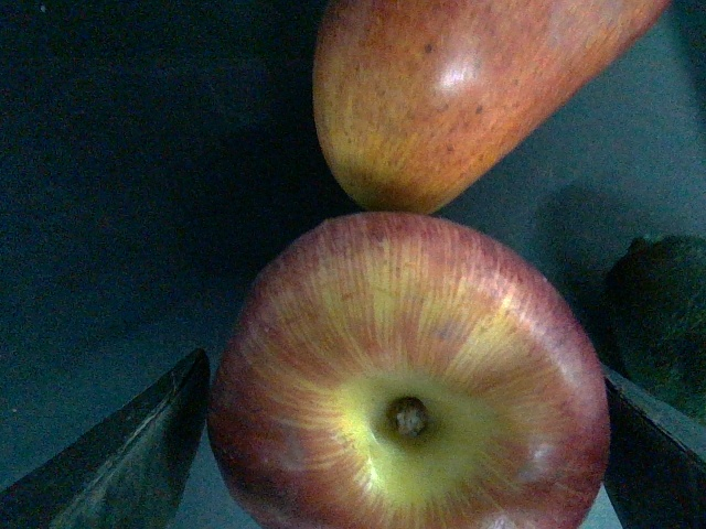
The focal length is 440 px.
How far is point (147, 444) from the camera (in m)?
0.072
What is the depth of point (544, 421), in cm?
6.7
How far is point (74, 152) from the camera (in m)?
0.135
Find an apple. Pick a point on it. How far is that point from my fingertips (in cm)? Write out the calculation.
Where the fingertips would meet: at (387, 368), depth ≈ 10.0 cm
Apple: at (408, 382), depth ≈ 7.1 cm
Forward = object depth - fingertip depth = 7.1 - 10.0 = -2.9 cm
Right of the fingertips ≈ 0.1 cm
Down from the fingertips ≈ -0.4 cm
Distance = sqrt(forward^2 + right^2 + down^2) = sqrt((-2.9)^2 + 0.1^2 + (-0.4)^2) = 2.9 cm
